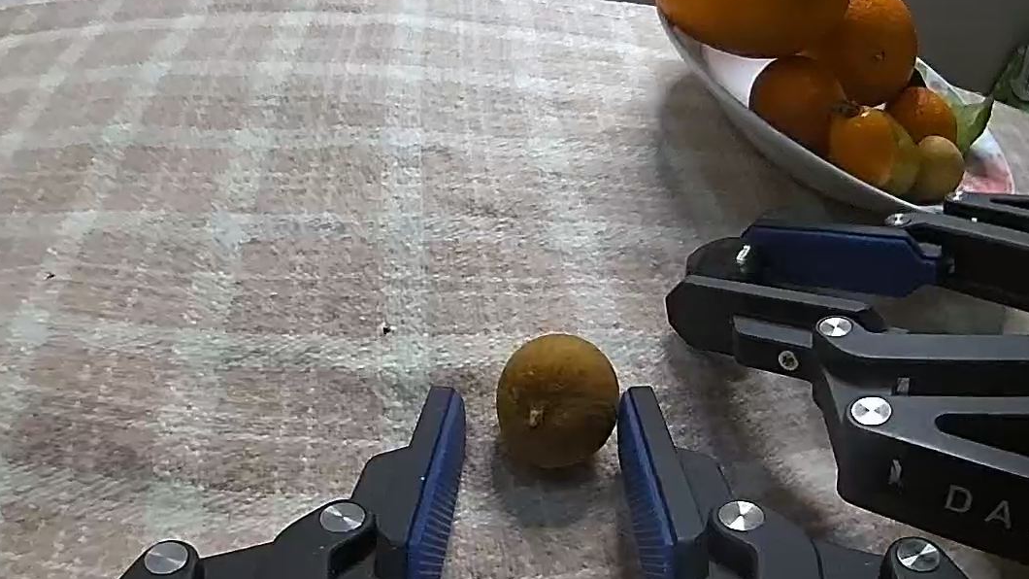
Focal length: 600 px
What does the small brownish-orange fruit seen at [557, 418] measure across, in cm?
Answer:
Around 2.4 cm
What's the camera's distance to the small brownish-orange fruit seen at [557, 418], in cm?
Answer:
Around 11.1 cm
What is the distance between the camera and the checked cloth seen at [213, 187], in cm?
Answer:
Around 15.3 cm
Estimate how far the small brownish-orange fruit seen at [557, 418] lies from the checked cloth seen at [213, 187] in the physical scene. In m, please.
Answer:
Around 0.118 m
